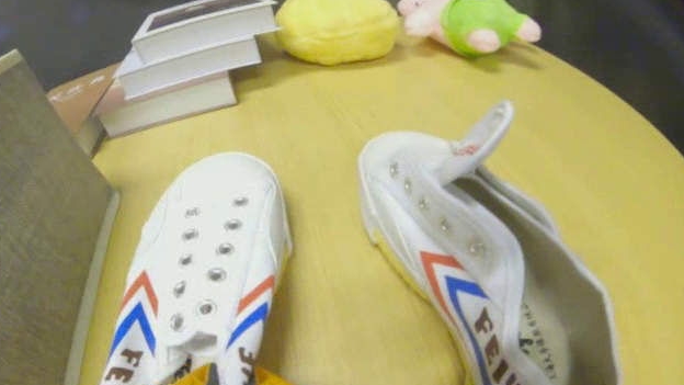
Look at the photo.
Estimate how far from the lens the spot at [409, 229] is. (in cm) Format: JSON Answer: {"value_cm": 16.7}
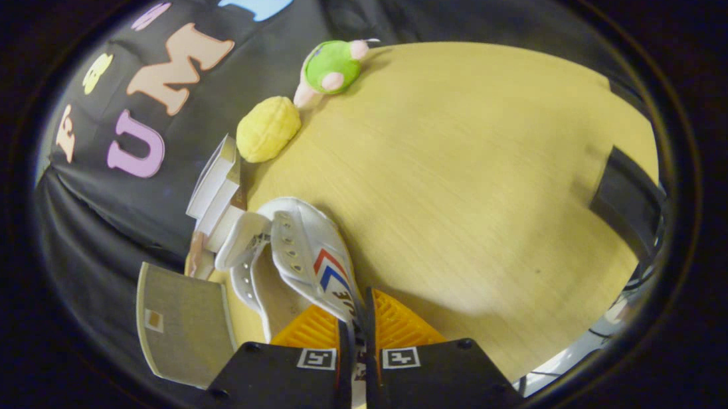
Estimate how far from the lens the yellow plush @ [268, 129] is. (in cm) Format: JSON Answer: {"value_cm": 38.9}
